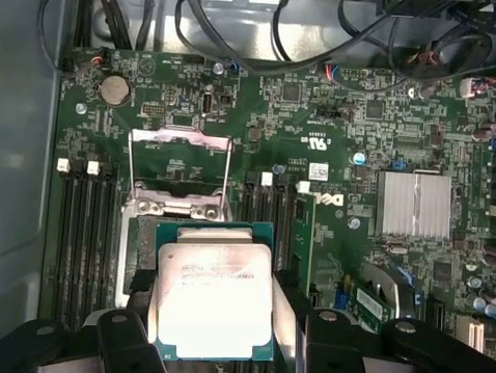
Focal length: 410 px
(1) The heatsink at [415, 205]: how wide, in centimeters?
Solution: 4.7
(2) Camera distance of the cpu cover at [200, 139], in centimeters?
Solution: 28.5
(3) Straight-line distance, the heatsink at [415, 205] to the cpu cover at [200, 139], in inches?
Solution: 5.8
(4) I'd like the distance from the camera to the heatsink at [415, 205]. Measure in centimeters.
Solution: 26.8
